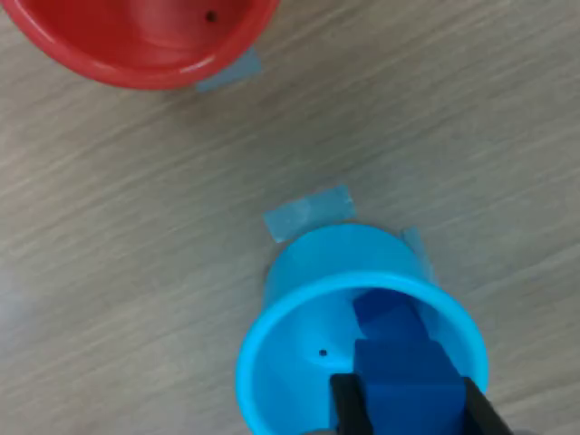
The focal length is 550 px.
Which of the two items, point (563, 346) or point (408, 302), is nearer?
point (408, 302)

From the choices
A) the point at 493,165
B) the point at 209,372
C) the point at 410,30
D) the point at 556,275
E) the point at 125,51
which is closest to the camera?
the point at 125,51

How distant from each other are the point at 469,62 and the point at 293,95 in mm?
80

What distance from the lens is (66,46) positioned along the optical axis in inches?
7.02

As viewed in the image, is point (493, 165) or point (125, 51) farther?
point (493, 165)

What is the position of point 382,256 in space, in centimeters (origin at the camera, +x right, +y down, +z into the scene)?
(3.9, 1.6, 22.9)

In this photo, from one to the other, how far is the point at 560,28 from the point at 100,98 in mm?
207

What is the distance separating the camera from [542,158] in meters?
0.265

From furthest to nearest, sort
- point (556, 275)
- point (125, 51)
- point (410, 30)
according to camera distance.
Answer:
point (556, 275) > point (410, 30) > point (125, 51)

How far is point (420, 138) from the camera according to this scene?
261 mm

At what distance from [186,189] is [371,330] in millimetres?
112

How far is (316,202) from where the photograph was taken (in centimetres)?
27.3

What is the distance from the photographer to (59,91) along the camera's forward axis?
0.253m

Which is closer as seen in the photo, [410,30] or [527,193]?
[410,30]

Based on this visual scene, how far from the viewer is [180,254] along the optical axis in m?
0.283

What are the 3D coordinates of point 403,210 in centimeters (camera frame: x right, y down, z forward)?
(5.7, -0.4, 27.4)

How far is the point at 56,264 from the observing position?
11.21 inches

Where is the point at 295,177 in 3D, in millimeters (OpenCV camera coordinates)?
(3, -20, 268)

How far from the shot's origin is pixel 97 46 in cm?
19.4

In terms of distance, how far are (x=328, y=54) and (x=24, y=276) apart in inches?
7.44

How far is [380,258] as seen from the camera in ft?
0.737

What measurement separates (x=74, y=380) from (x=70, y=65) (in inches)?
7.78

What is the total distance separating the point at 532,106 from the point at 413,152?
5.6 cm
